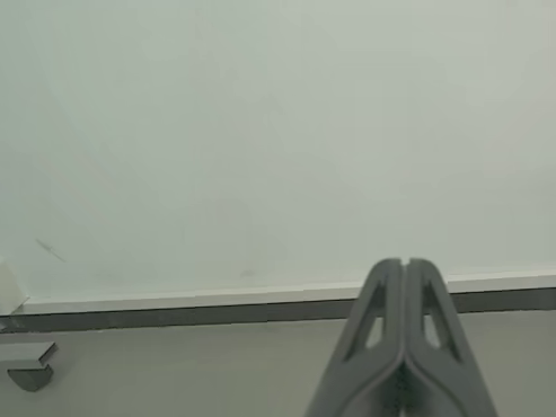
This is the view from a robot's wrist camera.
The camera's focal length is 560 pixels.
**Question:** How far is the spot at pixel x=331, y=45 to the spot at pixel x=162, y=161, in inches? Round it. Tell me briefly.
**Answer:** Straight-line distance, the spot at pixel x=331, y=45 to the spot at pixel x=162, y=161: 12 in.

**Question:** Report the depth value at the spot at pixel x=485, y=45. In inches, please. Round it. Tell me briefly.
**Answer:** From where the picture was taken, the spot at pixel x=485, y=45 is about 25 in away.

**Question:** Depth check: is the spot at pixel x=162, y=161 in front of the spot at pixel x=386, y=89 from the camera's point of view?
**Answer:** Nope

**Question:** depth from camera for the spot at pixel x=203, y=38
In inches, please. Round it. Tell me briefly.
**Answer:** The distance from the camera to the spot at pixel x=203, y=38 is 30 in.

